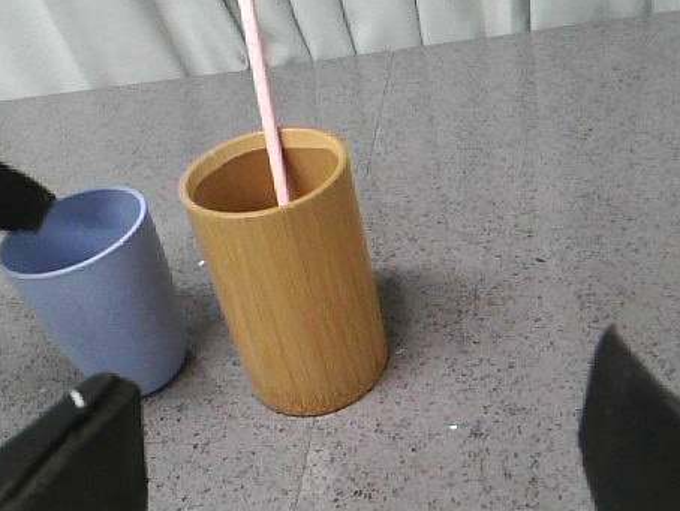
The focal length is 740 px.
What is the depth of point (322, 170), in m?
0.370
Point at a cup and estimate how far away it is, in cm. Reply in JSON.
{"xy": [93, 274], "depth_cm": 35.9}
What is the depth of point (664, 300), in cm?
40.8
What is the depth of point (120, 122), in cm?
75.3
